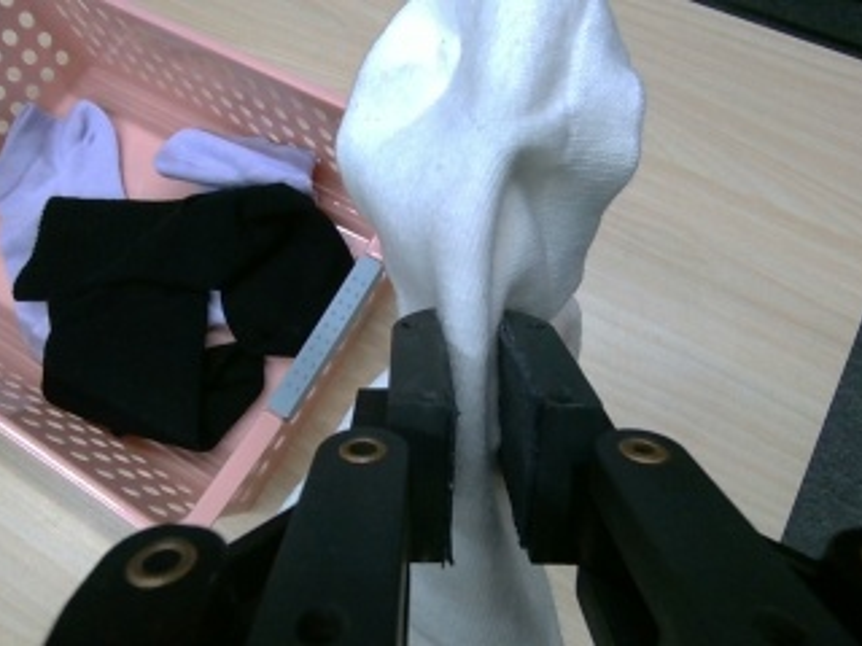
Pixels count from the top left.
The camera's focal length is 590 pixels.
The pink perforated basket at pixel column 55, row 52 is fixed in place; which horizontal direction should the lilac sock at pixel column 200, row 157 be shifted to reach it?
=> Left
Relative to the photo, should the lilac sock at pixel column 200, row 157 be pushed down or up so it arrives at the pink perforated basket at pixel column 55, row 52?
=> Up
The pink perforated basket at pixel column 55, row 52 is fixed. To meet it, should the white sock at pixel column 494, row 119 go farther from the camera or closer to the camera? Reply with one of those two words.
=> Farther
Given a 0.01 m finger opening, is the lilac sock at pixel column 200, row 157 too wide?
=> Yep
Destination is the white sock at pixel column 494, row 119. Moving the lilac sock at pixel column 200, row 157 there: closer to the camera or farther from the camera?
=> Closer
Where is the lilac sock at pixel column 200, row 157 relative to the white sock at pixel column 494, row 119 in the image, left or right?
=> Left
